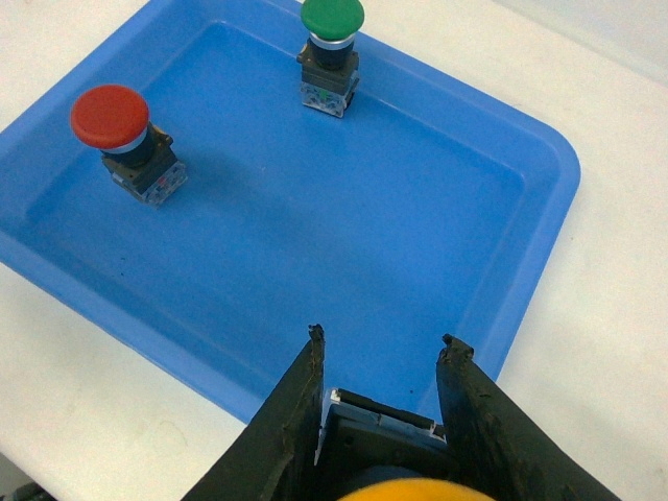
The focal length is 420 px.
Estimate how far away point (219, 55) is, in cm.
32.2
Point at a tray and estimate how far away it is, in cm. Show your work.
Location: (543, 168)
Endpoints: (43, 97), (515, 333)
Size in pixels = √((515 - 43)² + (333 - 97)²) = 528 px
True size ≈ 32.4 cm
Depth = focal length × true size / size in pixels = 420 × 32.4 / 528 = 25.8 cm
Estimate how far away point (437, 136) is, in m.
0.308
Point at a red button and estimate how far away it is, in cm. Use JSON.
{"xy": [110, 117], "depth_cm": 21.1}
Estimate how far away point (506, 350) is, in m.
0.227
